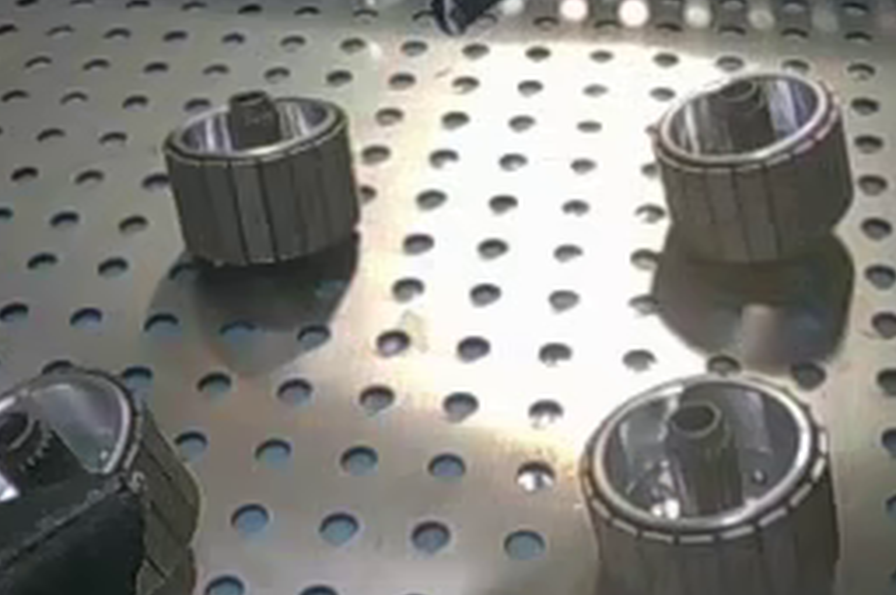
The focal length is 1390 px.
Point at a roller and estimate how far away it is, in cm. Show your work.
Location: (708, 505)
Endpoints: (596, 535), (830, 490)
Span in the image = √((830 − 596)² + (535 − 490)²) = 238 px
True span ≈ 3.3 cm
Depth = focal length × true span / span in the image = 1390 × 3.3 / 238 = 19.3 cm
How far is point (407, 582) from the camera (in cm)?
21.7
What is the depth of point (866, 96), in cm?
31.1
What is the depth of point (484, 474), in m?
0.233
